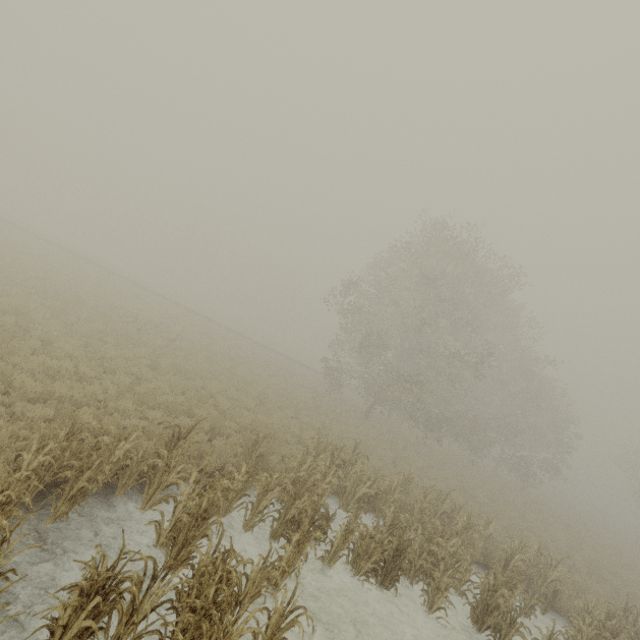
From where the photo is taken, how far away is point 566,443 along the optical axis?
30.3 metres

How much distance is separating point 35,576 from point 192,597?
237cm

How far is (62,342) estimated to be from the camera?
11220mm

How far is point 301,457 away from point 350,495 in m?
2.85

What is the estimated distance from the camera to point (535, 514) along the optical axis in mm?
24423

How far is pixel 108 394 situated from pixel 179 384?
377cm

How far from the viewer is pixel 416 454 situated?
23333mm

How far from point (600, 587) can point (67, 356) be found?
25316mm

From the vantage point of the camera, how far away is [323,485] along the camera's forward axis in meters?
9.57

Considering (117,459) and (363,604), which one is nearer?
(117,459)

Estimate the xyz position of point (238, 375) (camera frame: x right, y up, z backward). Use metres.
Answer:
(-5.04, -3.49, -20.26)

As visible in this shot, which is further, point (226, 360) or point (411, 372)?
point (411, 372)

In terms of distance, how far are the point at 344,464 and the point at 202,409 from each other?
224 inches

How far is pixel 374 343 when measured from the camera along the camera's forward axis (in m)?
25.4

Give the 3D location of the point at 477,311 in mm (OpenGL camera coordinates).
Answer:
(11184, 558, -23017)

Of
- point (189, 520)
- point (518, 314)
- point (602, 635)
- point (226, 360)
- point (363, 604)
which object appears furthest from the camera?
point (518, 314)

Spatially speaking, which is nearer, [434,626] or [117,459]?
[117,459]

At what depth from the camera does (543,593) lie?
36.6 ft

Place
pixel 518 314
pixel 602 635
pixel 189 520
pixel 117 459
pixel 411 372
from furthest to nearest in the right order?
pixel 518 314 > pixel 411 372 > pixel 602 635 > pixel 117 459 > pixel 189 520

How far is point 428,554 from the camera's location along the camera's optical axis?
378 inches
